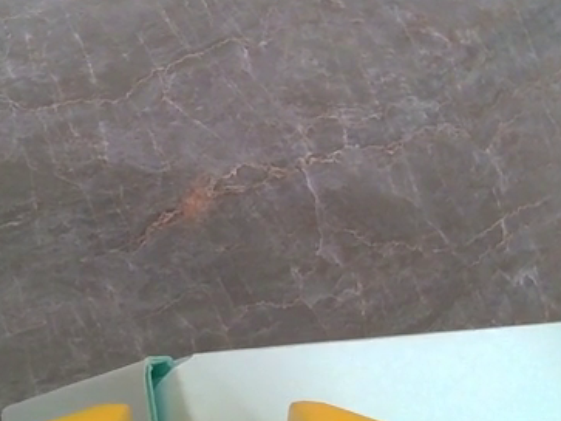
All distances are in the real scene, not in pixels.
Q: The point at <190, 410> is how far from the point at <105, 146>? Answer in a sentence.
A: Going straight from the point at <105, 146> to the point at <190, 410> covers 0.146 m.
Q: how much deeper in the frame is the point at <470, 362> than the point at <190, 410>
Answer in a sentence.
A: The depth of the point at <470, 362> exceeds that of the point at <190, 410> by 0.049 m.
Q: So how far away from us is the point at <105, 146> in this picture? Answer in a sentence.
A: The range from the camera to the point at <105, 146> is 0.219 m.
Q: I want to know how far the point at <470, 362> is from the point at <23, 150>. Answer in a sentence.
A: The actual distance between the point at <470, 362> and the point at <23, 150> is close to 0.152 m.
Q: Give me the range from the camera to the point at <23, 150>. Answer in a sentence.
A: The camera is separated from the point at <23, 150> by 0.199 m.
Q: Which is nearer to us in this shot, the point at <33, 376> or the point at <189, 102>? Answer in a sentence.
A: In the comparison between the point at <33, 376> and the point at <189, 102>, the closer to the camera is the point at <33, 376>.
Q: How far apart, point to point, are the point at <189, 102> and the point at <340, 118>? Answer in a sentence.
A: The point at <189, 102> and the point at <340, 118> sit about 0.086 m from each other.
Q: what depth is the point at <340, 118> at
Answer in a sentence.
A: The z-distance from the camera to the point at <340, 118> is 0.305 m.
